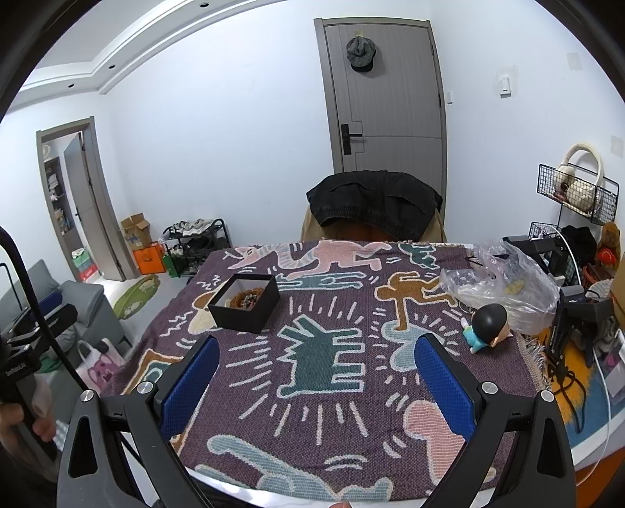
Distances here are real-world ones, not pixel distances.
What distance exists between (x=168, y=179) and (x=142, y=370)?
214.1cm

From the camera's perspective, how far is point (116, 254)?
7.219 ft

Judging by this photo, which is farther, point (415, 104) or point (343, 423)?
point (415, 104)

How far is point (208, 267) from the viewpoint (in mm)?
684

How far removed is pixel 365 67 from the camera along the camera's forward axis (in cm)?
124.0

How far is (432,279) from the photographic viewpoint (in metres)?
0.509

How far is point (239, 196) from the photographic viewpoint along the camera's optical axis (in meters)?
1.922

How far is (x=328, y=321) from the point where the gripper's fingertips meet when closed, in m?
0.323

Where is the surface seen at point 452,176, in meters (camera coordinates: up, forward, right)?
(0.682, 1.471, 1.005)

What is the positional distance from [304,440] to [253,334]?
231 millimetres

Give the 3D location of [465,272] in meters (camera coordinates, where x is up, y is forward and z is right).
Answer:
(-0.007, 0.454, 0.325)

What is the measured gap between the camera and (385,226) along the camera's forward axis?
2.670 feet

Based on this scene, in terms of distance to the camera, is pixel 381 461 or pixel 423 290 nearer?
pixel 381 461

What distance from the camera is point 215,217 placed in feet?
6.721

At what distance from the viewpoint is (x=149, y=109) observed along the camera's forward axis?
1.486 meters

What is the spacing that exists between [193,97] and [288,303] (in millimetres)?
2044

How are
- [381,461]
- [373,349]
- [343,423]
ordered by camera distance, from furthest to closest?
[373,349]
[343,423]
[381,461]

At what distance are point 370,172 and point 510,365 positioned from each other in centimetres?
81.0

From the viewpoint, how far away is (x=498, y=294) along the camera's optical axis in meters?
0.330

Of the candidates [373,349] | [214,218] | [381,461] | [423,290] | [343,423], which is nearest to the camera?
[381,461]

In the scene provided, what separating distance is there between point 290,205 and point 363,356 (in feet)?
5.636

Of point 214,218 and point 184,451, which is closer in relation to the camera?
point 184,451

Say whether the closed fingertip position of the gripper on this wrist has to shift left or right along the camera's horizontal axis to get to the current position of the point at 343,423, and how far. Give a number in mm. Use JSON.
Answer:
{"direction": "right", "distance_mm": 36}

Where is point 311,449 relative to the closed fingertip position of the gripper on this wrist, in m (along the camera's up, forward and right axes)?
(-0.190, 0.112, -0.007)

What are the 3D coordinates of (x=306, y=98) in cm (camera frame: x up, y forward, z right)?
(125.0, 144.4, -6.9)

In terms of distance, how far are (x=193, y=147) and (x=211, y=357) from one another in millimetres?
2192

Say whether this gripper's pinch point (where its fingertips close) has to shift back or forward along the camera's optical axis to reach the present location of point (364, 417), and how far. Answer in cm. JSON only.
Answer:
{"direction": "forward", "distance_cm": 14.3}
